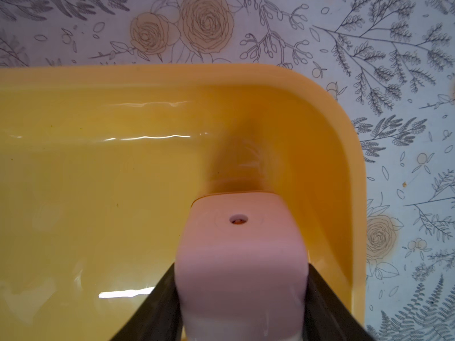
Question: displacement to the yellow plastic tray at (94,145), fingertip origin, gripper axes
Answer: 10.7 centimeters to the left; 3.8 centimeters up; 7.0 centimeters forward

